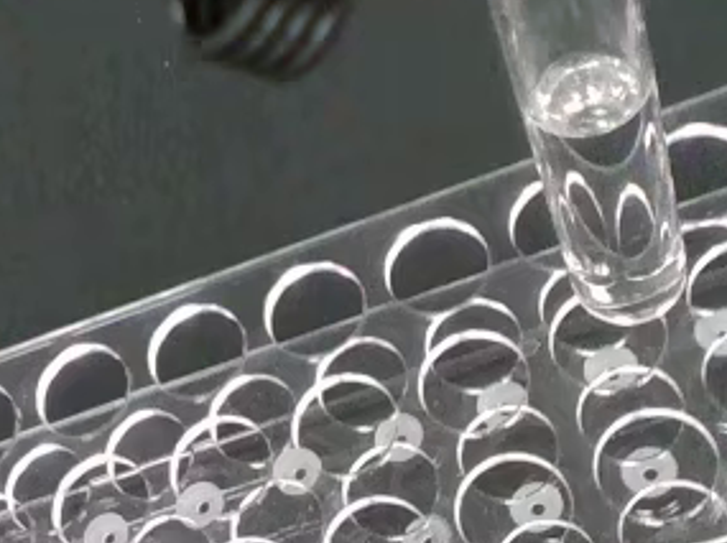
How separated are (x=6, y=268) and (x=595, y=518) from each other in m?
0.17

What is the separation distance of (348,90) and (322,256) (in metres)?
0.11

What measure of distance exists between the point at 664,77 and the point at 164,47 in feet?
0.43

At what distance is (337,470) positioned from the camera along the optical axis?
0.33 meters

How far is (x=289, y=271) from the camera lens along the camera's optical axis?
11.40 inches

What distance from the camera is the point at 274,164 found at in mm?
389

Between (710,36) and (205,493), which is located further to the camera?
(710,36)

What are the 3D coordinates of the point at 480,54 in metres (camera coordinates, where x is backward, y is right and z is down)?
(-0.388, 0.028, -0.053)

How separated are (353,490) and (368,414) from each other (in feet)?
0.06

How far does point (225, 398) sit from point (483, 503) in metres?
0.06

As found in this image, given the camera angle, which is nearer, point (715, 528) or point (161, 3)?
point (715, 528)

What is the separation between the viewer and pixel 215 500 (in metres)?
0.34

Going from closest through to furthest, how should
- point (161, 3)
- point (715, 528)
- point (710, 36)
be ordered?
point (715, 528) < point (710, 36) < point (161, 3)

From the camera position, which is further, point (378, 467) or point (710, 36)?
point (710, 36)

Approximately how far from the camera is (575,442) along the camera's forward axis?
0.32 meters

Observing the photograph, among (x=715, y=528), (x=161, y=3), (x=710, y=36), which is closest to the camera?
(x=715, y=528)

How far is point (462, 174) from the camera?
1.226 ft

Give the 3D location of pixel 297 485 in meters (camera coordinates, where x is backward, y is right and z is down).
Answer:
(-0.334, -0.014, 0.046)

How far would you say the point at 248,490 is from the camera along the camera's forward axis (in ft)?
1.10

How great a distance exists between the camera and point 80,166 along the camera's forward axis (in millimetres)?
406

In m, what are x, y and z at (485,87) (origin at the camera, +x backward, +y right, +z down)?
(-0.383, 0.029, -0.044)

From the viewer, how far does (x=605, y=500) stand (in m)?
0.31

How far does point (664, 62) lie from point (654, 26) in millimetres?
10
